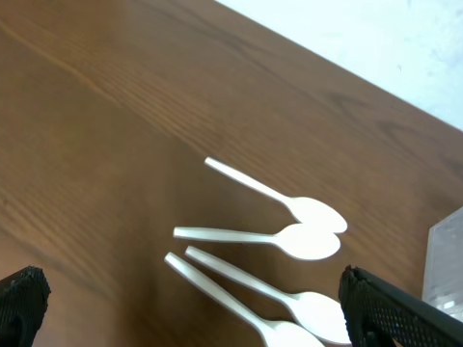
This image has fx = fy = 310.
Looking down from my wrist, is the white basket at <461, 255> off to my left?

No.

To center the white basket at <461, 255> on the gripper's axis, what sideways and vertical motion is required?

10.1 inches right; 4.9 inches down.

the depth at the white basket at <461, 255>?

11.5 inches.

